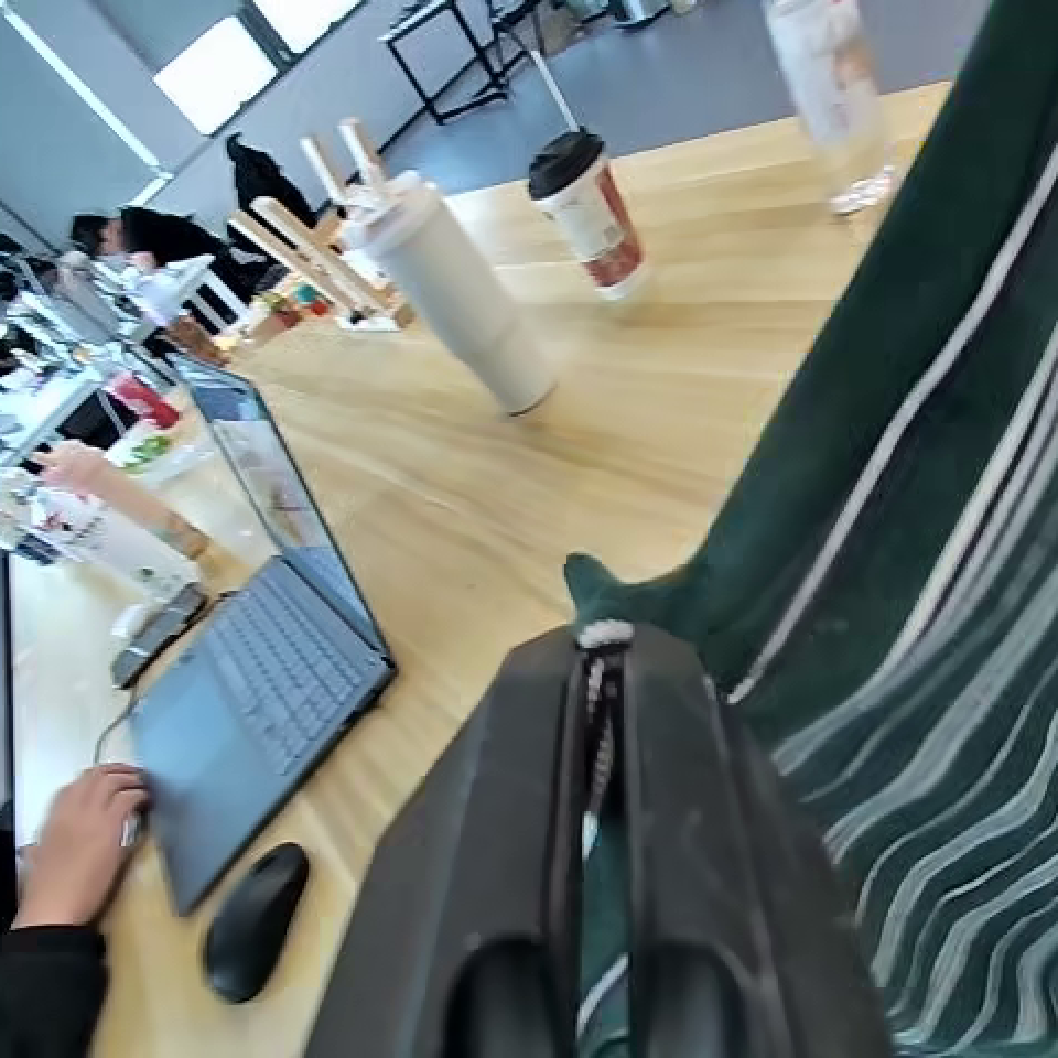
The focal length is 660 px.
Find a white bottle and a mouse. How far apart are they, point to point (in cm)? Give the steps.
White bottle: at (459, 289), depth ≈ 57.3 cm
Mouse: at (252, 920), depth ≈ 43.6 cm
Difference in the image plane ≈ 48.3 cm
Depth difference = 57.3 − 43.6 = 13.7 cm
Straight-line distance = √(difference in the image plane² + depth difference²) = √(48.3² + 13.7²) = 50.2 cm
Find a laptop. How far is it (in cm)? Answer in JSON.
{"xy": [256, 662], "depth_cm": 64.0}
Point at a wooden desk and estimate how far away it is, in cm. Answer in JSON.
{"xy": [521, 486], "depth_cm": 59.0}
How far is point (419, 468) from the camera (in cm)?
70.2
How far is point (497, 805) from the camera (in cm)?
6.2
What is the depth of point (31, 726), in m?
0.839
